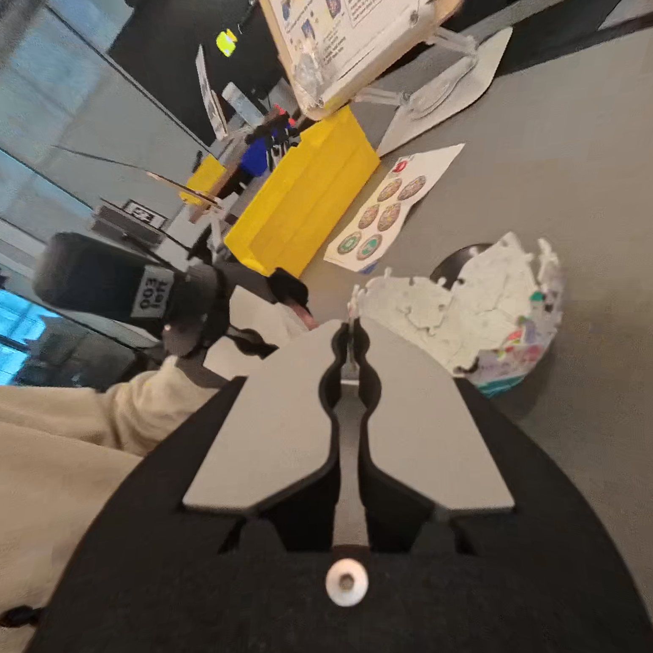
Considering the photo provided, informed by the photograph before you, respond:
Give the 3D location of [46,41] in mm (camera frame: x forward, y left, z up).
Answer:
(4086, 2964, 3018)

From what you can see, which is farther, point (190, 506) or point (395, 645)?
point (190, 506)

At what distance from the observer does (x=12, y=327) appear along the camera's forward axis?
4.792 m

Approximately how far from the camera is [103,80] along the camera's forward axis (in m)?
4.327

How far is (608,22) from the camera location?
35.7 cm

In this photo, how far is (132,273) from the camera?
237 mm

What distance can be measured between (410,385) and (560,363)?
0.559ft

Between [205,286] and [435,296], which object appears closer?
[435,296]

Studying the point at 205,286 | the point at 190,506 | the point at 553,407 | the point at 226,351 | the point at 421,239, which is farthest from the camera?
the point at 421,239

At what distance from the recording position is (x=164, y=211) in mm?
4939

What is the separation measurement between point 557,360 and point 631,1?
416 mm

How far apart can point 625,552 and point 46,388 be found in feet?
1.800

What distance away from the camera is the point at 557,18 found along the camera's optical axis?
17.26 inches

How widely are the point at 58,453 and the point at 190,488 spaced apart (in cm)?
38.2

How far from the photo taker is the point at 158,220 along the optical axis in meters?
3.078

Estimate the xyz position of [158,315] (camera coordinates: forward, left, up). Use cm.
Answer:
(27.1, 12.7, 0.7)

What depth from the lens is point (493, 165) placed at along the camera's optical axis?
37.1 centimetres

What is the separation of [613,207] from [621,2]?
30.2cm

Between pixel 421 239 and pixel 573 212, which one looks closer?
pixel 573 212

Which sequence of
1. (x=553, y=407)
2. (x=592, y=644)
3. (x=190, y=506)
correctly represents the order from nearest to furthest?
(x=592, y=644) < (x=190, y=506) < (x=553, y=407)

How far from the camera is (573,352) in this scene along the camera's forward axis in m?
0.202

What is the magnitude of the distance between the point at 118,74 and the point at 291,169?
16.366ft

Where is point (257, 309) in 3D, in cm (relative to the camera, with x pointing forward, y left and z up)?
(22.8, 4.4, 1.0)
